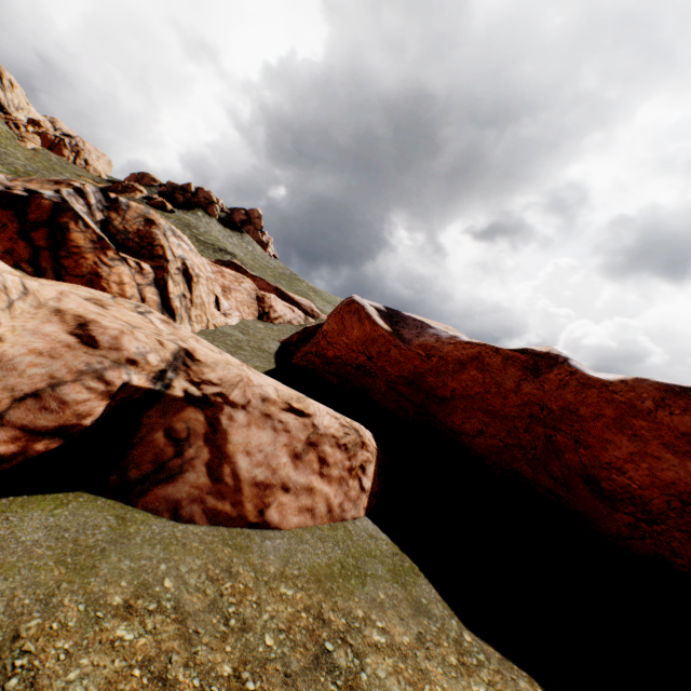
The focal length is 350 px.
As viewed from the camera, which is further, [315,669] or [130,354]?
[130,354]

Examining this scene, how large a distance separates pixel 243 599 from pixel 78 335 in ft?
21.5

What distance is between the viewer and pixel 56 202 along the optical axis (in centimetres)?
1552

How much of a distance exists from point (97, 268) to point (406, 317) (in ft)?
51.4

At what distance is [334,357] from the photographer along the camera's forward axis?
21.3 metres

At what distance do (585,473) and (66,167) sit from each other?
7605 centimetres

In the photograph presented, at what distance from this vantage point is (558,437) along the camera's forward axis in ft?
50.6

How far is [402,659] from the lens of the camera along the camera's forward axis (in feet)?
22.7

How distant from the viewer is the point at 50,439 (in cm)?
667

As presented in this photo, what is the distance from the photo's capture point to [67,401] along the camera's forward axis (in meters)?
7.07

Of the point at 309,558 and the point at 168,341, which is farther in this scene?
the point at 168,341

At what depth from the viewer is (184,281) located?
68.2 ft

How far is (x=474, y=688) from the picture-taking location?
22.7ft

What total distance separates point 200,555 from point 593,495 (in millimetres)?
15788

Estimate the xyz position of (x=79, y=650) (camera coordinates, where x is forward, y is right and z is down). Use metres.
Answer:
(5.01, -3.86, 4.42)

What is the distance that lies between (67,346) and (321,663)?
7989 mm

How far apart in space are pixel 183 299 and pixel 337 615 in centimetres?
1818

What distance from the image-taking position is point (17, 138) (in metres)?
52.5

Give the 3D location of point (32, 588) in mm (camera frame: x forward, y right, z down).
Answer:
(5418, -4902, 3818)

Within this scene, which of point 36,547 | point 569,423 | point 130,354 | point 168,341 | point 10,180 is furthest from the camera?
point 10,180

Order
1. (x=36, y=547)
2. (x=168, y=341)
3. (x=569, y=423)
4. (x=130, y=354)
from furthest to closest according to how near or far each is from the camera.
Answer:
(x=569, y=423), (x=168, y=341), (x=130, y=354), (x=36, y=547)

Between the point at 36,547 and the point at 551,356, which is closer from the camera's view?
the point at 36,547

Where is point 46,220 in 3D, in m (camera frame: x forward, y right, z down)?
(15.20, -13.13, -5.48)
